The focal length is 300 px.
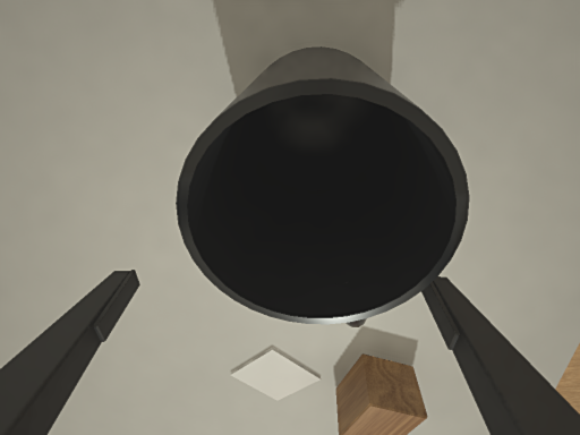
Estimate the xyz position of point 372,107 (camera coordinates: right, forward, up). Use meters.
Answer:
(0.041, 0.152, 0.055)

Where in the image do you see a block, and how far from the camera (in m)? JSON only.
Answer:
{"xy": [378, 399], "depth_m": 0.237}

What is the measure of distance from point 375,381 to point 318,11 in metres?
0.260

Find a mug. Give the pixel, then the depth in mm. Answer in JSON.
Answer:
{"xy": [322, 194], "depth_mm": 175}

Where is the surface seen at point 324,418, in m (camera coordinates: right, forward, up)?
(0.039, 0.337, -0.224)

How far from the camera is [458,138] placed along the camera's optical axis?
0.162 meters

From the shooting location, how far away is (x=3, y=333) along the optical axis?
0.944 feet

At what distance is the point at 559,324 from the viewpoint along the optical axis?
0.233m

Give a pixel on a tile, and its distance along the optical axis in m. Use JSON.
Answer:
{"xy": [275, 374], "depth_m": 0.290}

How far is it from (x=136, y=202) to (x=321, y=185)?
120 millimetres

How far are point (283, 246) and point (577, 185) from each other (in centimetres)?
17.3

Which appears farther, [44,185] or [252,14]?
[44,185]

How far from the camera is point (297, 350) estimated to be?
272mm

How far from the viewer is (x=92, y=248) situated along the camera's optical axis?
222mm

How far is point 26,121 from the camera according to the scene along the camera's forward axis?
0.172 meters

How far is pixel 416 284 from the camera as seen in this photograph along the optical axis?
91mm

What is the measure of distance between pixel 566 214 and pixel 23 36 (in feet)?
1.023

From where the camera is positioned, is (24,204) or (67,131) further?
(24,204)

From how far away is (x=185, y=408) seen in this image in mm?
345

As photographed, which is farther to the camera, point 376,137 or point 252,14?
point 376,137
